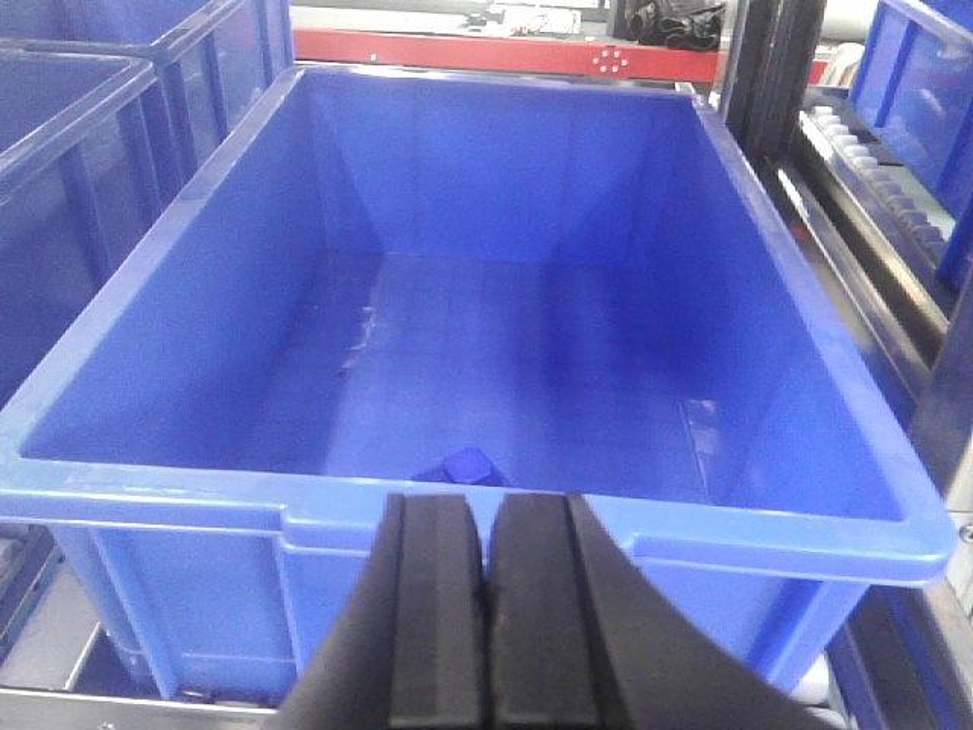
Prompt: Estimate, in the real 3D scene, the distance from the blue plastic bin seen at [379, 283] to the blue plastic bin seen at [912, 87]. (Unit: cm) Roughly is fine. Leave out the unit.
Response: 75

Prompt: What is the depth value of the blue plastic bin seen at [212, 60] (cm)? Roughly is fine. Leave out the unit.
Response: 76

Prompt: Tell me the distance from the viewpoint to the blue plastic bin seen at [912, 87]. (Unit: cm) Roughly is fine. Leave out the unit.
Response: 96

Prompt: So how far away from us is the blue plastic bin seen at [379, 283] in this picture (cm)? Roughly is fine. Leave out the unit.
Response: 67

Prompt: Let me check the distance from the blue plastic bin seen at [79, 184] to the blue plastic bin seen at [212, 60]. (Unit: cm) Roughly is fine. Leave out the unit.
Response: 29

